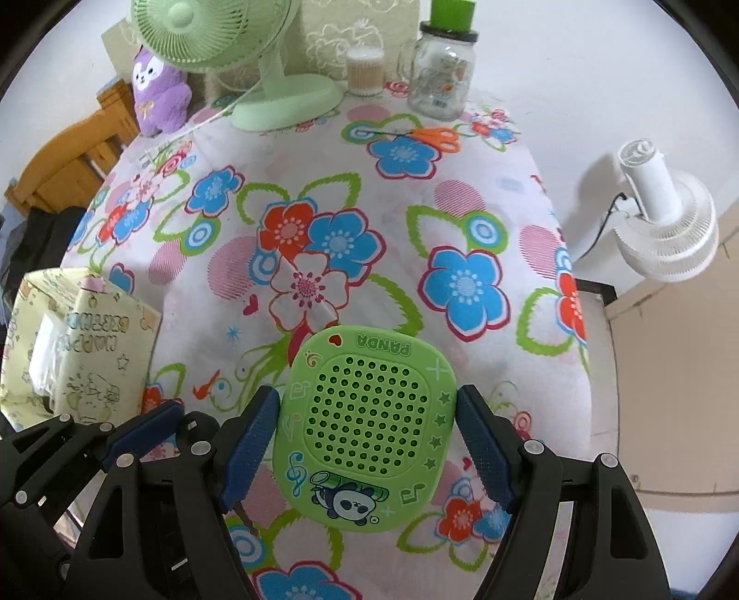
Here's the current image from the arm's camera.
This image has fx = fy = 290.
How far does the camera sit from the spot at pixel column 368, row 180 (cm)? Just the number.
27
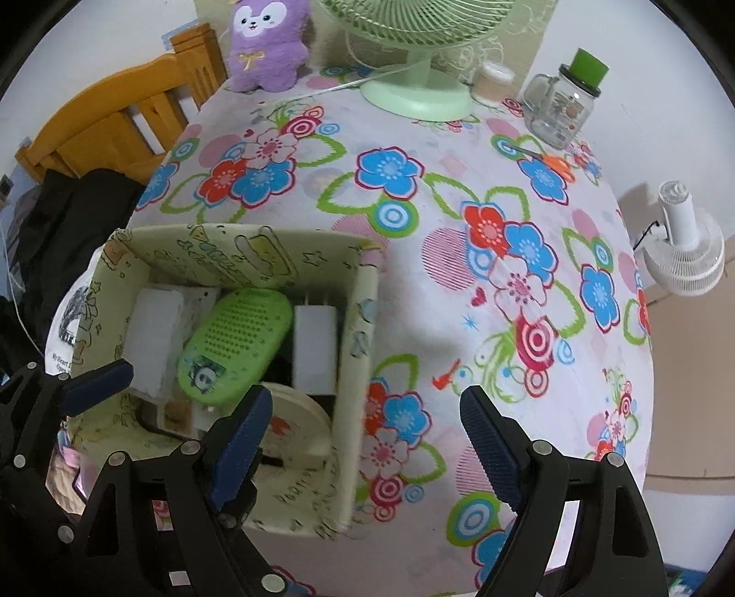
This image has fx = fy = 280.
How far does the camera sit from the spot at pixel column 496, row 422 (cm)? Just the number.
8
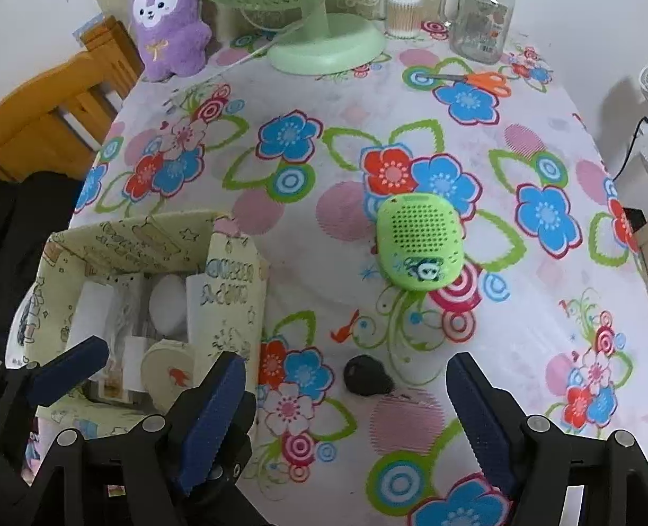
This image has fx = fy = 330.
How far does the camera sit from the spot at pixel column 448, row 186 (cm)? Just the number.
29
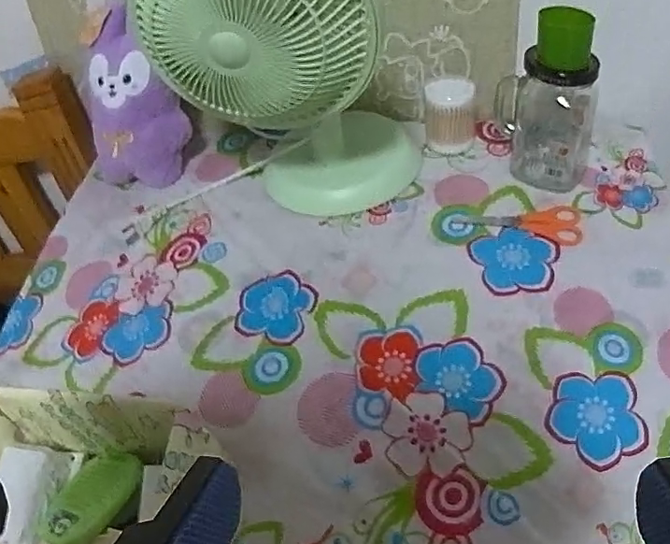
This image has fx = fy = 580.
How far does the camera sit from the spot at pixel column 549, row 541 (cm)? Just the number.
34
